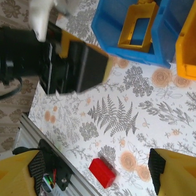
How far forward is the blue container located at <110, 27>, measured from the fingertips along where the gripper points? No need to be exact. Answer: That'd be 32 centimeters.
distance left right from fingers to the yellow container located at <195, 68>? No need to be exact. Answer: Approximately 16 centimeters right.
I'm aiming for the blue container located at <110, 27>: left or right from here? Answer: Right.
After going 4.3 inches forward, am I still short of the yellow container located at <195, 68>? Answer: yes
